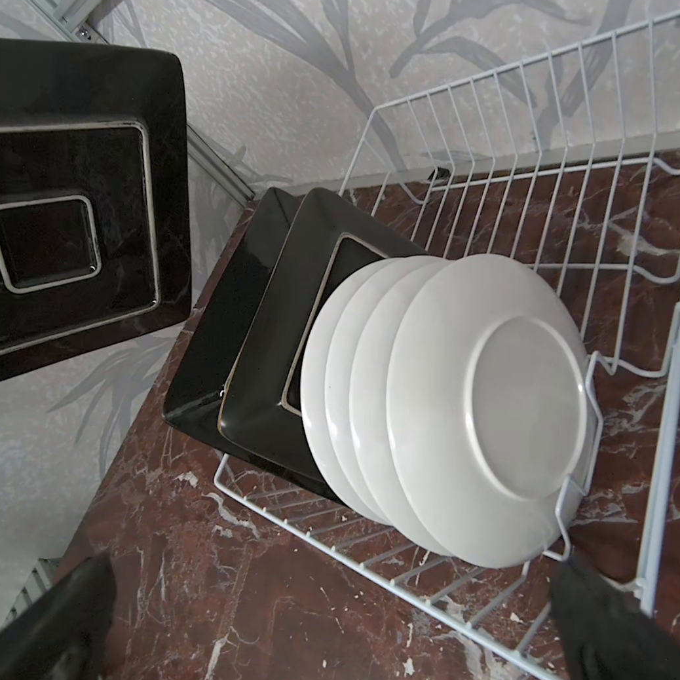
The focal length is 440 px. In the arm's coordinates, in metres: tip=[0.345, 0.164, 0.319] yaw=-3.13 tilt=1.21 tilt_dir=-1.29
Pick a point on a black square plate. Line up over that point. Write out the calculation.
Black square plate: pixel (5, 200)
Where the gripper would land: (588, 647)
Offset right in the image: about -0.189 m
Offset up in the image: about 0.200 m
Image right, in the arm's axes = (cos(yaw), sin(yaw)) = (cos(-3.13), sin(-3.13)) = (-1.000, -0.012)
Image up, in the arm's axes = (-sin(yaw), cos(yaw)) = (0.012, -1.000)
Move = offset right * image right + offset up * image up = -0.189 * (-1.000, -0.012) + 0.200 * (0.012, -1.000) = (0.191, -0.198) m
New position = tip + move = (0.345, 0.164) + (0.191, -0.198) = (0.536, -0.034) m
Distance to move = sqrt(0.191^2 + (-0.198)^2) = 0.275 m
Already lined up (within 0.02 m)? 0.275 >= 0.02, so no
